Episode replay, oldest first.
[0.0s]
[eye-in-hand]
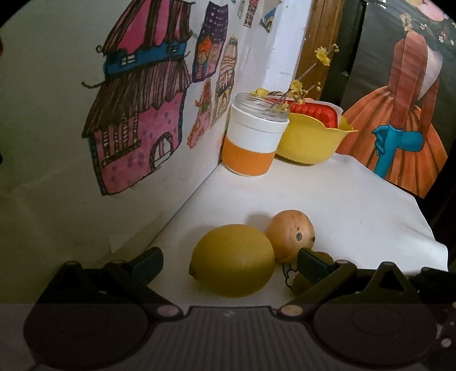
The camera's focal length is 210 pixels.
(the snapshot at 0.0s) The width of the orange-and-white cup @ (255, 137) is 76 mm.
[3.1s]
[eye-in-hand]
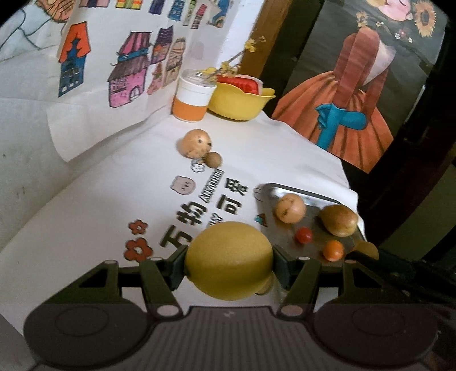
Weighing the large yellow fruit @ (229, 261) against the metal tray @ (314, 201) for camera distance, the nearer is the large yellow fruit.
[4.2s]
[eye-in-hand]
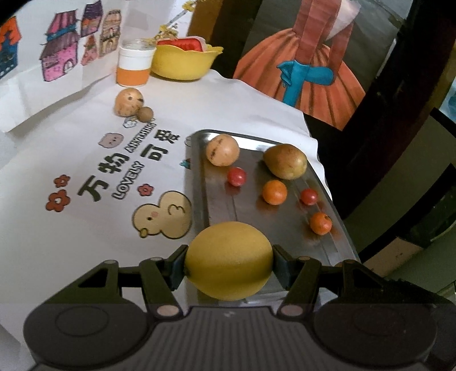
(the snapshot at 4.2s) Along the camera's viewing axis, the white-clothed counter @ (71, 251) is 151 mm out.
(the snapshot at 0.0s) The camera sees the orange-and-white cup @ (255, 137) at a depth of 271 mm.
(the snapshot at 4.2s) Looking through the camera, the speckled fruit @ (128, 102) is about 291 mm away.
